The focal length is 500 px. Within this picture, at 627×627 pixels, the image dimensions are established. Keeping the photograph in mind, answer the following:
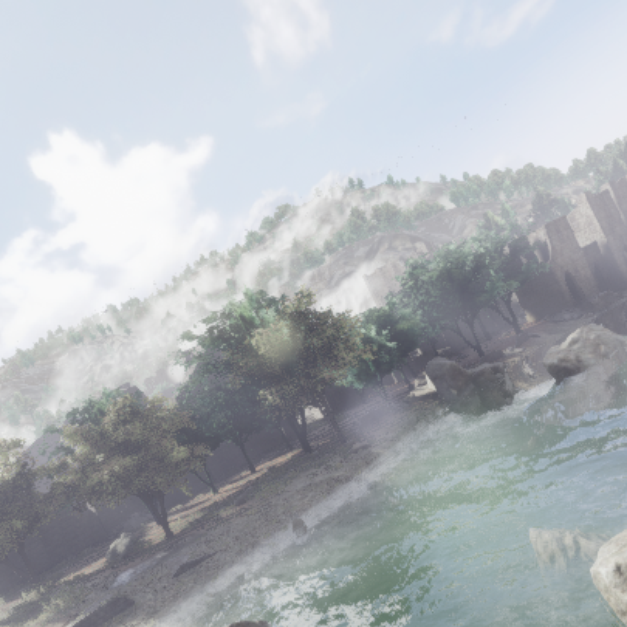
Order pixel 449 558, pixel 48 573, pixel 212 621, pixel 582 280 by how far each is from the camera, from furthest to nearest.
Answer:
pixel 582 280 → pixel 48 573 → pixel 212 621 → pixel 449 558

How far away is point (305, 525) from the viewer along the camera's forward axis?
22.9 m

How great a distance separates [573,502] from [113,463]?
806 inches

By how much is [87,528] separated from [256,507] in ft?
55.4

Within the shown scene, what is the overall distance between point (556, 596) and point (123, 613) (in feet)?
55.0

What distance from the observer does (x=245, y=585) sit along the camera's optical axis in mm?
19247

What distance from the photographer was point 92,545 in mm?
34626

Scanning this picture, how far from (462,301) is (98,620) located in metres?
38.9

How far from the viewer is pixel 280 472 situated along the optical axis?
31926 millimetres

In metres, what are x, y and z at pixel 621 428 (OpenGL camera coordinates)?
(14.22, -5.40, -22.15)

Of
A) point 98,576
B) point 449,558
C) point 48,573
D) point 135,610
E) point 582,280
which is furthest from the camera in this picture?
point 582,280

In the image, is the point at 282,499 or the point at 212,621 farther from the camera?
the point at 282,499

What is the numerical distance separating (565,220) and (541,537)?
5382 centimetres

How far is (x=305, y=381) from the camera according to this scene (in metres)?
34.0

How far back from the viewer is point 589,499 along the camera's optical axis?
16700 millimetres

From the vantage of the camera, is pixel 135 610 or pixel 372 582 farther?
pixel 135 610

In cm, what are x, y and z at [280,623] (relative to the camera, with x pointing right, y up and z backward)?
(-115, -1096, -1623)

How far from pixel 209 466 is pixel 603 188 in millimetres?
58395

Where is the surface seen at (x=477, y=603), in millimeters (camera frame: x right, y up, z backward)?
(4680, -8292, -13122)

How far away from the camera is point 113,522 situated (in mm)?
36587

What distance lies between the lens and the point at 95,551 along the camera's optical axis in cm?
3117

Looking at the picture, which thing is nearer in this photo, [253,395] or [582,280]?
[253,395]

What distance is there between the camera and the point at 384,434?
112 ft
